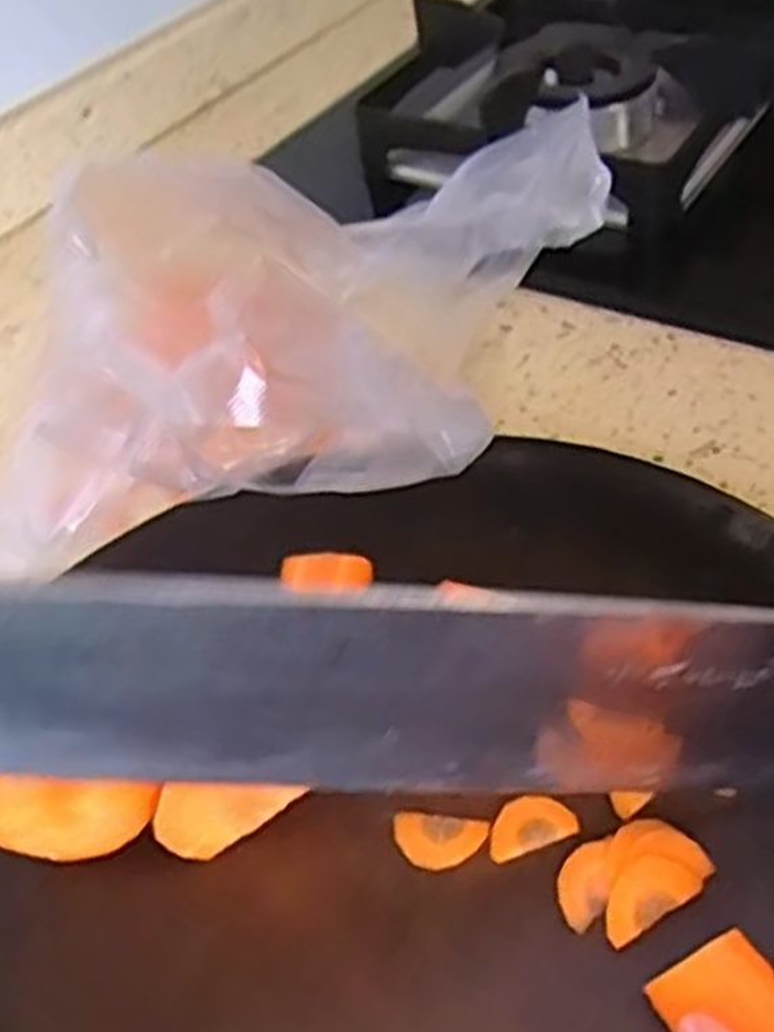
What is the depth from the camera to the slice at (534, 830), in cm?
29.6
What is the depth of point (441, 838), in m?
0.292
